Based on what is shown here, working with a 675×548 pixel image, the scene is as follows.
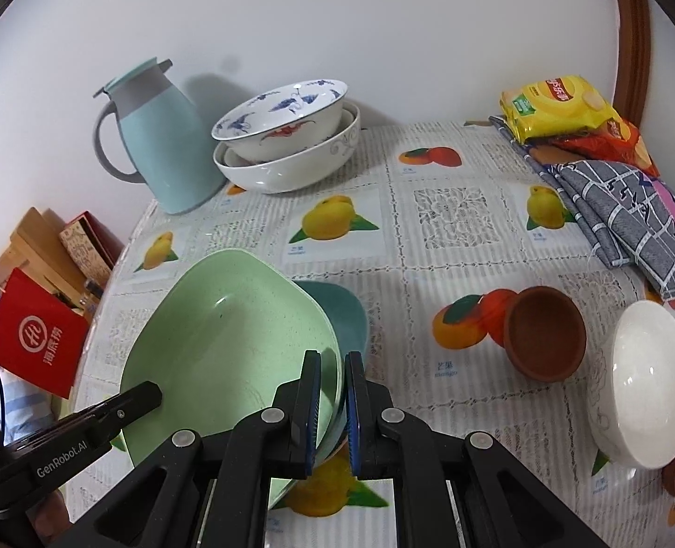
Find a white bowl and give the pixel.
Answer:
(643,383)

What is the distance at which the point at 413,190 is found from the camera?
302 millimetres

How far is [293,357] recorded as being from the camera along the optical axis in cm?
14.2

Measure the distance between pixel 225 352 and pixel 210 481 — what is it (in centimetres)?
10.7

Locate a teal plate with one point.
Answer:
[348, 316]

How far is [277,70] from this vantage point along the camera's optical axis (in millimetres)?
354

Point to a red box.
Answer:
(37, 342)

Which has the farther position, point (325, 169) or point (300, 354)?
point (325, 169)

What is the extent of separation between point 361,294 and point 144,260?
12.28 inches

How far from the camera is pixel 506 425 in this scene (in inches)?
6.00

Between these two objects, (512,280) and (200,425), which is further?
(512,280)

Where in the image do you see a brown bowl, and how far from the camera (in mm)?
(543, 336), 164 mm

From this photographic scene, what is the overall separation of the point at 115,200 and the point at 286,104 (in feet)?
1.55

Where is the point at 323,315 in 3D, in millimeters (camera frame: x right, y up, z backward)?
(-6, -18, -125)

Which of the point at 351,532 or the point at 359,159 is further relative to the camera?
the point at 359,159

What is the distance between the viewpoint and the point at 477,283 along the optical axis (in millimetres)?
221

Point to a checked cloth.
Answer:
[629, 211]

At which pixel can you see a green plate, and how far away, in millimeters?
(224,342), 162 millimeters

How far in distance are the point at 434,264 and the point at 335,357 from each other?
0.514ft

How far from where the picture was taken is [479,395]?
0.559 ft

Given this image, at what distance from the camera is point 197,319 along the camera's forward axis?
174mm

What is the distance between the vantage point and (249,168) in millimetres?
281

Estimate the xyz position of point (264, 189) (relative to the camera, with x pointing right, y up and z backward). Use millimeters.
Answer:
(-84, 98, -316)
